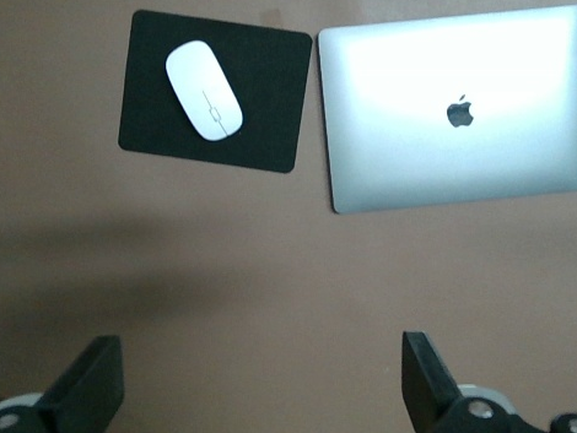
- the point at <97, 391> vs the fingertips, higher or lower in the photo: Lower.
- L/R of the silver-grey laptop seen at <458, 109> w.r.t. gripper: Right.
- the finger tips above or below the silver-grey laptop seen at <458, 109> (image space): Below.
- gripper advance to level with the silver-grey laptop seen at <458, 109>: 38.6 cm.
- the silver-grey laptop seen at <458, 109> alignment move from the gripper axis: Right: 19.6 cm / up: 9.1 cm.
